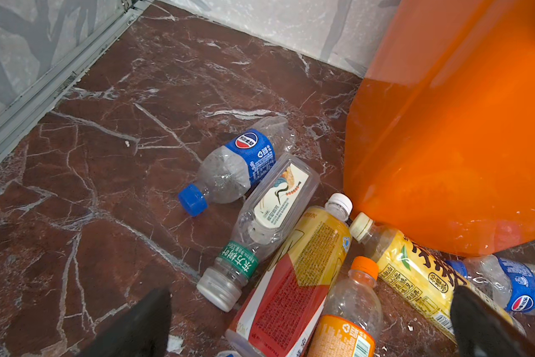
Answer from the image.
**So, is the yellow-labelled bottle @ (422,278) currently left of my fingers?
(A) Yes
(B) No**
(B)

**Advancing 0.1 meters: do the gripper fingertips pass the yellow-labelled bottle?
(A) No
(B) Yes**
(A)

